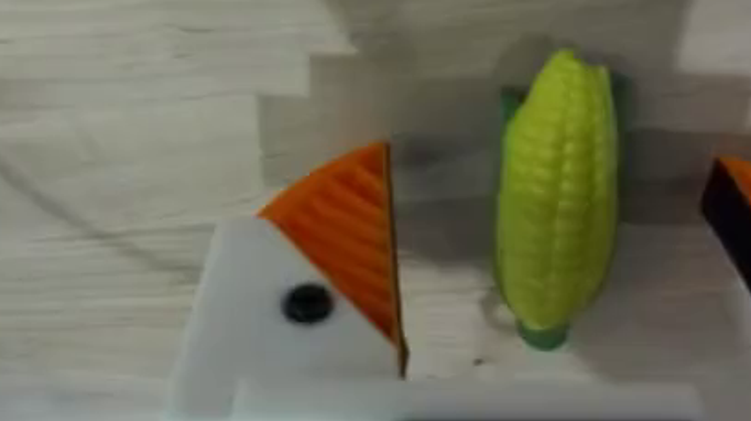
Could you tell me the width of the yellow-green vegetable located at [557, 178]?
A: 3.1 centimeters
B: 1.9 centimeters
A
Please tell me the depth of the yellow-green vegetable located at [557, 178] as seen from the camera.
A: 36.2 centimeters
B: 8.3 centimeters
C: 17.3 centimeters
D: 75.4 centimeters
C
